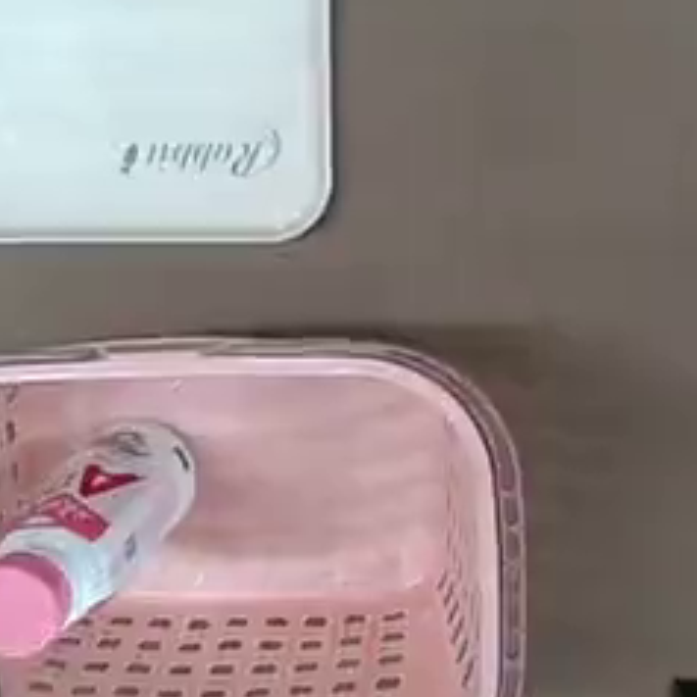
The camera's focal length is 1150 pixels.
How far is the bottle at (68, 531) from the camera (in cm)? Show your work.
True span ≈ 5.2 cm
Opposite edges: (37, 503), (124, 583)
Apparent span = √((124 − 37)² + (583 − 503)²) = 118 px
Distance = focal length × true span / apparent span = 1150 × 5.2 / 118 = 50.7 cm
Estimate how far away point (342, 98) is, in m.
0.618
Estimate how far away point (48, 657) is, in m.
0.603
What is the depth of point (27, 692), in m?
0.571
